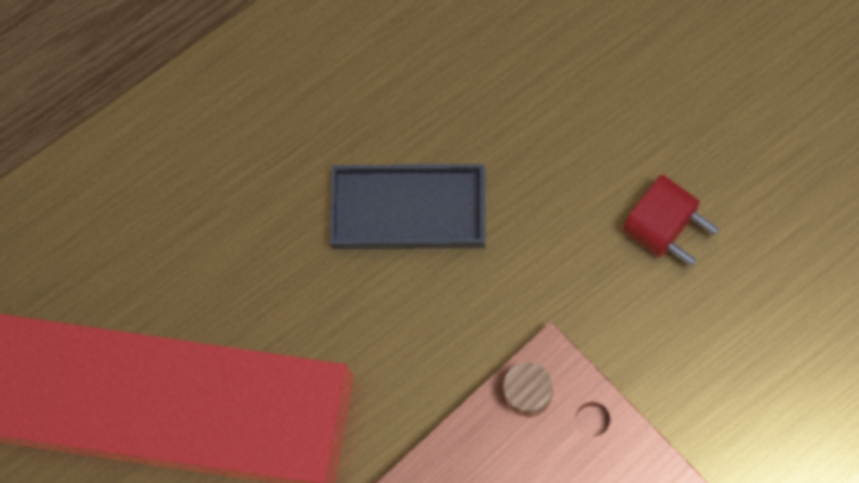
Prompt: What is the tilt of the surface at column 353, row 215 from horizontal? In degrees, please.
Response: 0 deg.

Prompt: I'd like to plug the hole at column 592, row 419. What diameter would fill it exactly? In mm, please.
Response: 17 mm.

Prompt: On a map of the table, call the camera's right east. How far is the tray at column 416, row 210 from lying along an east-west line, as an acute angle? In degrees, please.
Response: 1 deg.

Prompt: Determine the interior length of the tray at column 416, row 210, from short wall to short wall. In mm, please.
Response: 70 mm.

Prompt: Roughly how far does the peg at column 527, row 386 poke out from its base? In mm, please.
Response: 20 mm.

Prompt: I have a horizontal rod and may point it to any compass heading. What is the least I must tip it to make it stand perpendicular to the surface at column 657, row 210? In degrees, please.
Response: 90 deg.

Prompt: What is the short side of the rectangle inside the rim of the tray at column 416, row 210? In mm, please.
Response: 36 mm.

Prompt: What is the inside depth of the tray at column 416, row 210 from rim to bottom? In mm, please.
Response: 8 mm.

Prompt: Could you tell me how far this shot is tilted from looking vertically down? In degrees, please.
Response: 16 deg.

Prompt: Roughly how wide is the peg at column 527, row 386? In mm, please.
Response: 22 mm.

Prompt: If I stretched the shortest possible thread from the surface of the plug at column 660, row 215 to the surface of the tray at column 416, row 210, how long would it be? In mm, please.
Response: 67 mm.

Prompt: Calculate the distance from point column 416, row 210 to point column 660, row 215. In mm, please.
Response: 120 mm.

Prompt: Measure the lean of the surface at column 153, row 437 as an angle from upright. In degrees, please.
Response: 90 deg.

